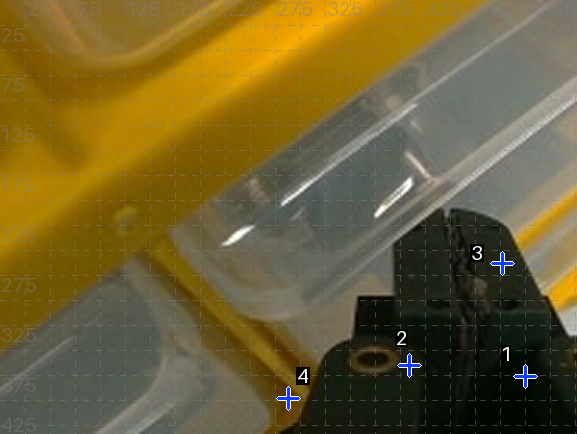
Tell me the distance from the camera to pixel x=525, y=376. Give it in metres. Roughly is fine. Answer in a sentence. The camera is 0.08 m from pixel x=525, y=376.
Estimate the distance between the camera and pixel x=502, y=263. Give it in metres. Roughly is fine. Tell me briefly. Somewhere near 0.09 m.
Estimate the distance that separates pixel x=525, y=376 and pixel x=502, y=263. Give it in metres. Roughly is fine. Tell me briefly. Close to 0.02 m.
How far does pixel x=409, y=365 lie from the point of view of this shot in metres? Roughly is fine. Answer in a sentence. I'd say 0.07 m.
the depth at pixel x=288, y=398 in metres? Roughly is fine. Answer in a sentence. I'd say 0.11 m.
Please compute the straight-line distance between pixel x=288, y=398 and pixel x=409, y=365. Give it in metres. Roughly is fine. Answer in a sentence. They're about 0.04 m apart.
